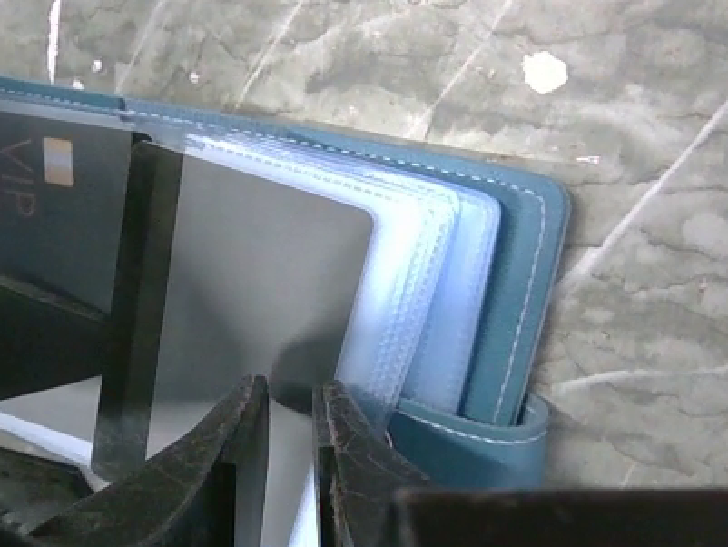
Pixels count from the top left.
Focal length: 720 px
Operator: Where along the depth axis is the card holder at (534, 269), counting from the camera, in millimetres? Roughly is fine.
Robot: about 133 mm
Operator: Depth estimate for the surface at (122, 311), please. In millimetres, please. Roughly is fine.
Robot: about 167 mm
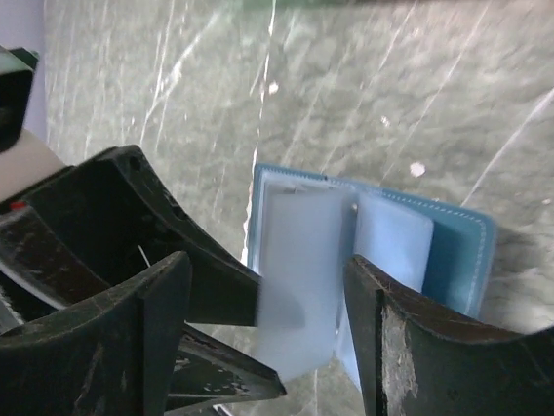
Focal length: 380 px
Operator: Where along the depth axis is the surface at (62, 185), counting from the camera, in millimetres? Roughly is fine.
Robot: about 163 mm
Operator: Depth estimate for the surface at (189, 398), please. In millimetres, please. Roughly is fine.
Robot: about 158 mm
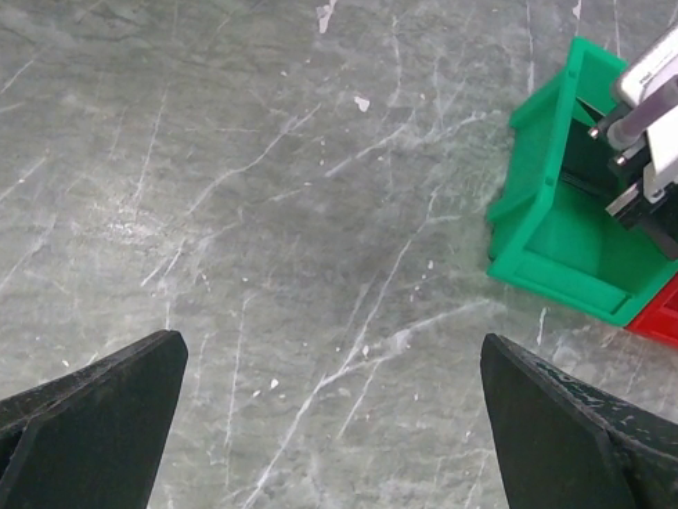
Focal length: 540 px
Operator: Where along the depth axis is the green bin at (562, 221), counting from the camera, in millimetres? Roughly is fine.
Robot: about 446 mm
Operator: Depth estimate for the surface at (642, 300), please. In millimetres, please. Roughly is fine.
Robot: about 387 mm
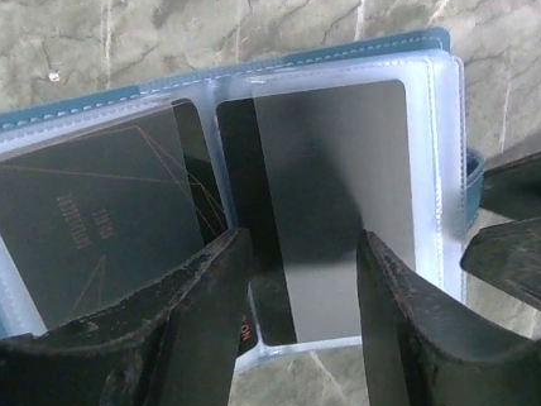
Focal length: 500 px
Operator: Where along the depth axis is the grey card at (329, 159), counting from the camera, in millimetres? Roughly is fine.
Robot: about 143 mm
Operator: Depth estimate for the surface at (103, 210), please. In millimetres, please. Roughly is fine.
Robot: about 130 mm
